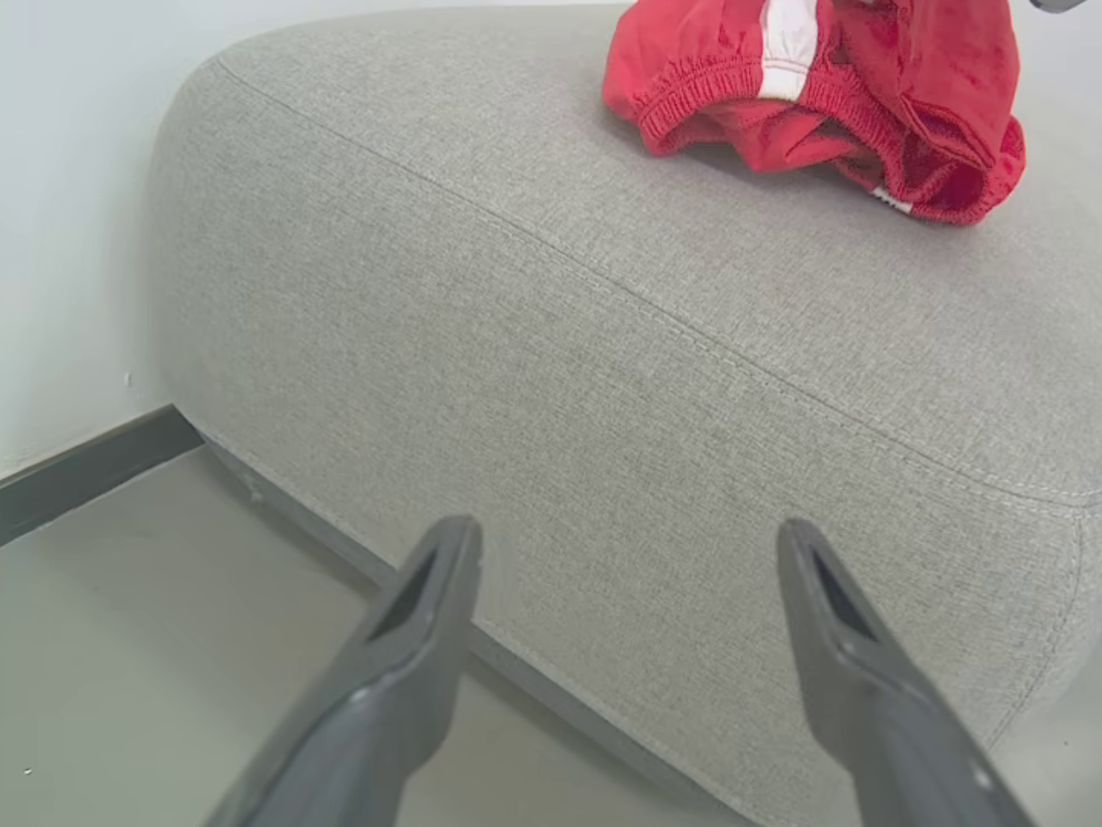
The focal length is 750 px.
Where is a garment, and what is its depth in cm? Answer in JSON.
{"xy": [842, 64], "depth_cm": 33.7}
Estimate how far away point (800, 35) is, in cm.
32.2
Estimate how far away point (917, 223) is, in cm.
38.1
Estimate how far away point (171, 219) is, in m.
0.392
